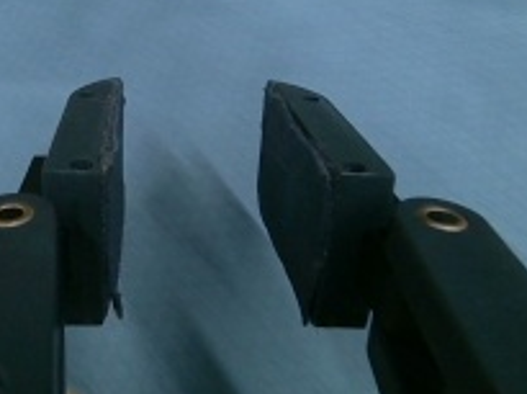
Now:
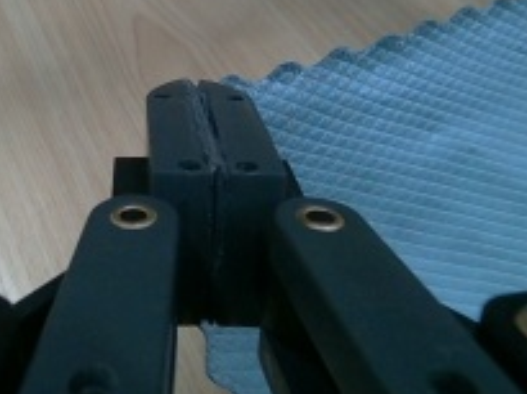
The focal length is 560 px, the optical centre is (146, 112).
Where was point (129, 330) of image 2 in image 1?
on the gripper
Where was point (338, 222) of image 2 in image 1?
on the gripper
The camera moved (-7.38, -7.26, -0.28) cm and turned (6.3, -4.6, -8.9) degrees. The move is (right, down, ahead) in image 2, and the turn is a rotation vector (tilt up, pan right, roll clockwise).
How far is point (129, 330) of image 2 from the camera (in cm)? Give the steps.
Same point in image 1: it moves with the camera, so can't triangulate
Depth ≈ 5.4 cm
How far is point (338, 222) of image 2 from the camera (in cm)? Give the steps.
Same point in image 1: it moves with the camera, so can't triangulate
Depth ≈ 7.3 cm
